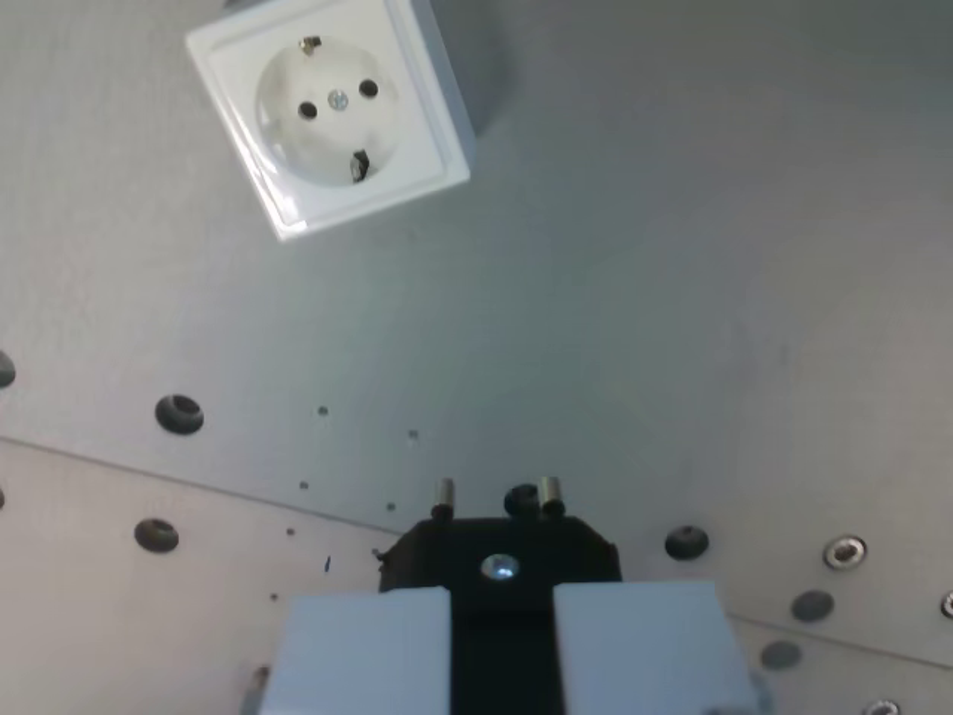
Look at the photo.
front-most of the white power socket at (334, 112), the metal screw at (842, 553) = the white power socket
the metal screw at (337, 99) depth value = 10.1 in
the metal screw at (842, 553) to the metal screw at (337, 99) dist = 10.8 in
